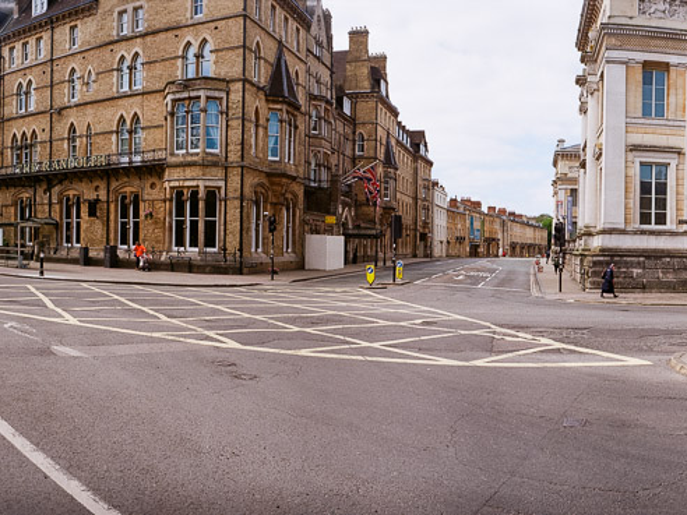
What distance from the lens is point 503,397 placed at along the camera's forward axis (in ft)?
19.9

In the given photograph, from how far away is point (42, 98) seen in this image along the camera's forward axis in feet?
135

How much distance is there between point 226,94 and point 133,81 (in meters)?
7.04

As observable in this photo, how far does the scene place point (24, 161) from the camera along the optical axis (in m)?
43.1

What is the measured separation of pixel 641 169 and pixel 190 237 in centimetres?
2254

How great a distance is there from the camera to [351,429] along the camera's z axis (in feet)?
16.7

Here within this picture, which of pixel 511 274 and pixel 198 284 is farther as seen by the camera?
pixel 511 274

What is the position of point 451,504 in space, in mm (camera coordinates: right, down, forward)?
(667, 1511, 3506)

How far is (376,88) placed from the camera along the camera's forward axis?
184 ft

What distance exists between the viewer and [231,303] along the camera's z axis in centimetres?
1703

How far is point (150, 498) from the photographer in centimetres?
384

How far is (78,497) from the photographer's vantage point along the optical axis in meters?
3.90

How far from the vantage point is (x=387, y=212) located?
194ft

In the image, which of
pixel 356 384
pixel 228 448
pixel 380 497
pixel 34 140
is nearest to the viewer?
pixel 380 497

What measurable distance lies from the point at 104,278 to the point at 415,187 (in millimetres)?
54923

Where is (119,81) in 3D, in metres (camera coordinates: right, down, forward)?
(-12.51, -10.05, 35.95)

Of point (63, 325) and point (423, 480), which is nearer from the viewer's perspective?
point (423, 480)

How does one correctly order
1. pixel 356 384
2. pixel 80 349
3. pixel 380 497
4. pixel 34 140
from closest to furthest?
1. pixel 380 497
2. pixel 356 384
3. pixel 80 349
4. pixel 34 140

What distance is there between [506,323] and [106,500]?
1014 cm

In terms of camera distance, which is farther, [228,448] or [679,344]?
[679,344]

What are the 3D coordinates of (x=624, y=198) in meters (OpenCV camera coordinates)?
(11.61, -2.43, 22.63)

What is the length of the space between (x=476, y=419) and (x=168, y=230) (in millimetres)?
29434

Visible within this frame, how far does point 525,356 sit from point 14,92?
44.6 m
